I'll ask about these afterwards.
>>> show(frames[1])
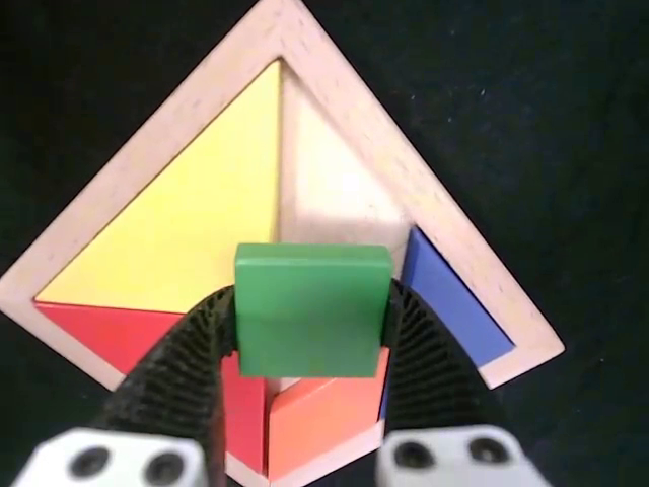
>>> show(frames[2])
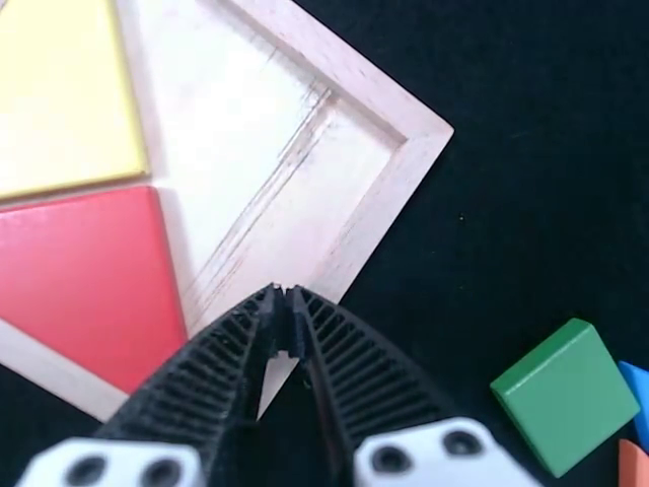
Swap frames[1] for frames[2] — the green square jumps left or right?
Right.
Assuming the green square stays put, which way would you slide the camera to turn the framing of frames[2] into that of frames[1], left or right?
Right.
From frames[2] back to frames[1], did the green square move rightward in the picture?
No.
